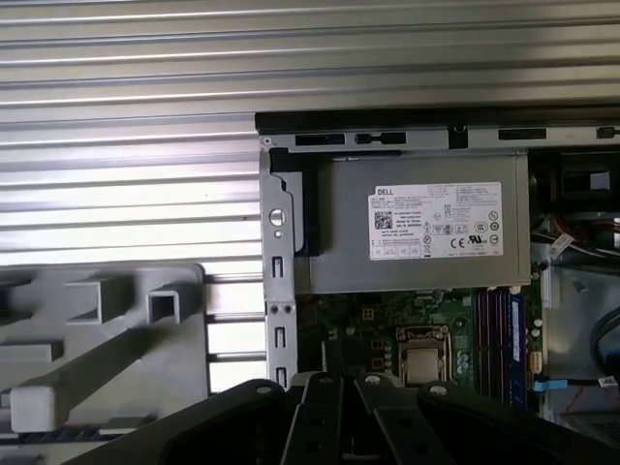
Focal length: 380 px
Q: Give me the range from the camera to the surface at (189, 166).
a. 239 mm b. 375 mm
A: b. 375 mm
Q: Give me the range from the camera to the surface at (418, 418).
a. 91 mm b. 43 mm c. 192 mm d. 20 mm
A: a. 91 mm
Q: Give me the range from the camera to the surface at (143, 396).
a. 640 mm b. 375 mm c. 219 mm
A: b. 375 mm
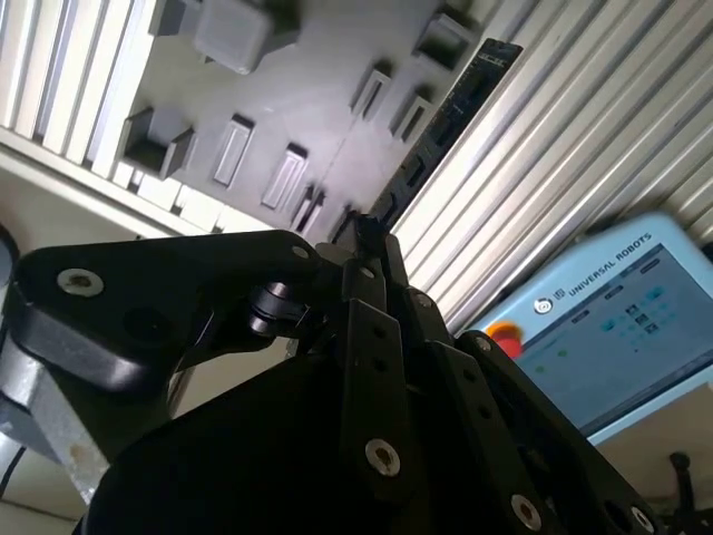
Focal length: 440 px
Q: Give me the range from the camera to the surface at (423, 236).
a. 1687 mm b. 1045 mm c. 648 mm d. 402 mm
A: d. 402 mm
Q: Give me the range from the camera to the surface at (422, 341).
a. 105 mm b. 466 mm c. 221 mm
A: a. 105 mm
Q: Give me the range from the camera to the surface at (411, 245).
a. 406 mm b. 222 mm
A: a. 406 mm
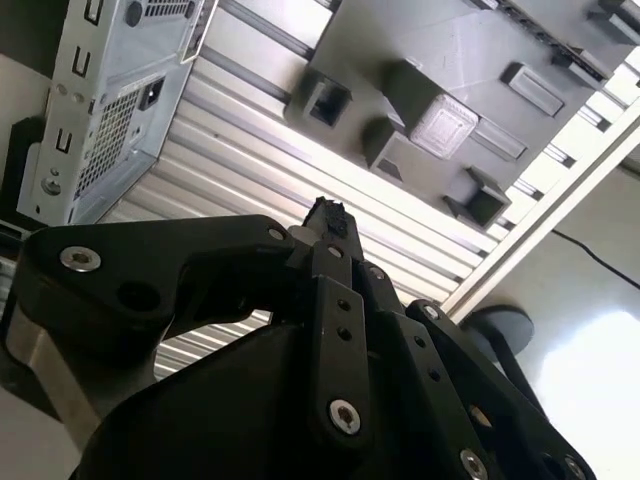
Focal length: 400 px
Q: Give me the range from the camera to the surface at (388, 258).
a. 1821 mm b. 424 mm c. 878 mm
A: b. 424 mm
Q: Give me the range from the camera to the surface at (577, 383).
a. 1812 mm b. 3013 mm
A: a. 1812 mm
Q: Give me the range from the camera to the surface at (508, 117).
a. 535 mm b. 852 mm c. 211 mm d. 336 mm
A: d. 336 mm
